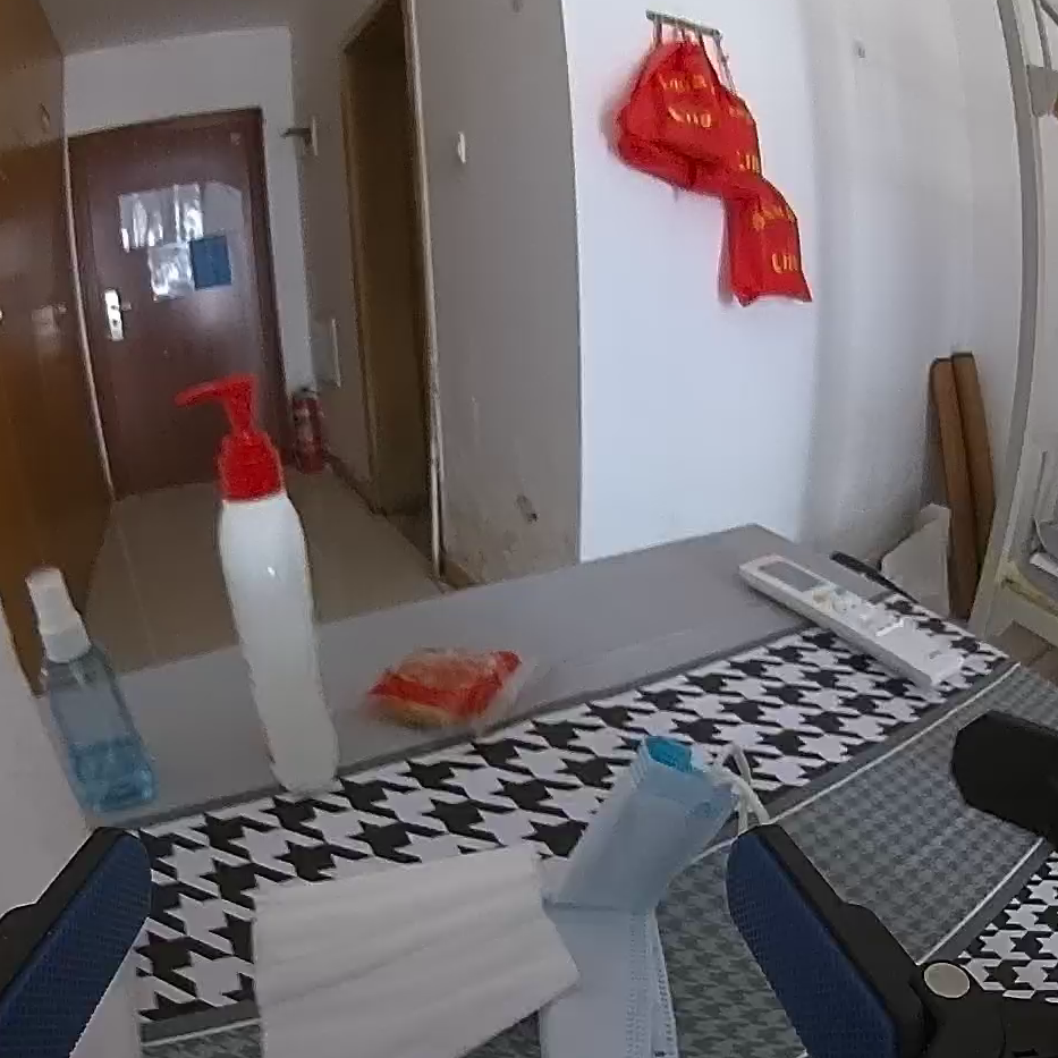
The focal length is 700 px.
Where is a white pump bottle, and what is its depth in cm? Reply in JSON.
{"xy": [273, 621], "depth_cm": 29.7}
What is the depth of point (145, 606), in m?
2.306
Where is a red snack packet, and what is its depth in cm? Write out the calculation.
Location: (443, 684)
Edge pixels: (368, 691), (508, 688)
Span in pixels = sqrt((508 - 368)**2 + (691 - 688)**2) = 140 px
Real span ~ 7.8 cm
Depth = focal length * real span / span in pixels = 700 * 7.8 / 140 = 39.0 cm
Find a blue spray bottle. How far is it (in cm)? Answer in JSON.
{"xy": [92, 712], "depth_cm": 31.4}
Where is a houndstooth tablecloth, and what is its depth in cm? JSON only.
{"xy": [947, 711], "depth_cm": 34.9}
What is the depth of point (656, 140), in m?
1.025
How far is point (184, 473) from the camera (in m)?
3.566
